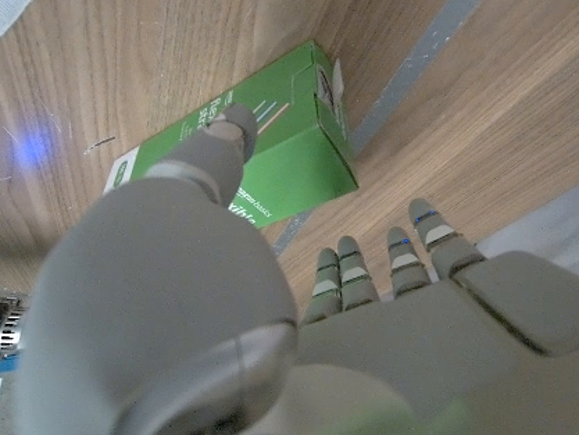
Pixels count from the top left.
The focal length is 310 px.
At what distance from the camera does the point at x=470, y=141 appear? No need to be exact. 27 centimetres.
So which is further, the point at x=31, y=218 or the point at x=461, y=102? The point at x=31, y=218.
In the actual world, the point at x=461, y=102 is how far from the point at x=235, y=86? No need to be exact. 17 centimetres.
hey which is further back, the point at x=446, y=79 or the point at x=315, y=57 The point at x=446, y=79.
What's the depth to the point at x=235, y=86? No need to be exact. 22 centimetres.
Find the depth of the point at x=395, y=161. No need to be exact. 29 centimetres.
